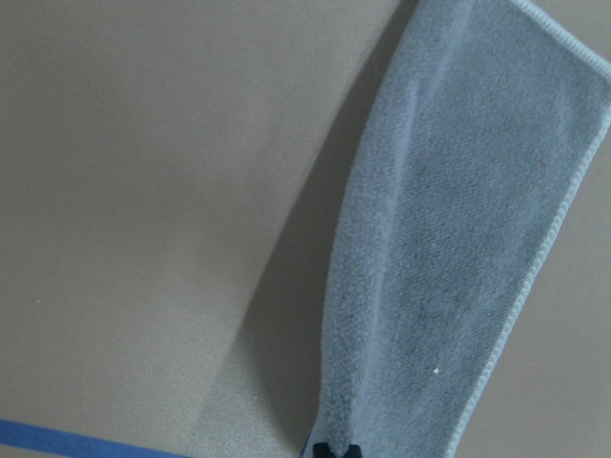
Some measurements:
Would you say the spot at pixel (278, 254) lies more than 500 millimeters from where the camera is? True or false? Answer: false
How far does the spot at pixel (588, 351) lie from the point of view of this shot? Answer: 257 millimeters
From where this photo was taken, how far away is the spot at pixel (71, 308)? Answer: 174 millimeters
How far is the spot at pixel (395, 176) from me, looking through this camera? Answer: 197 millimeters
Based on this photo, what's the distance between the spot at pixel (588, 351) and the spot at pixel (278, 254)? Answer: 197 millimeters
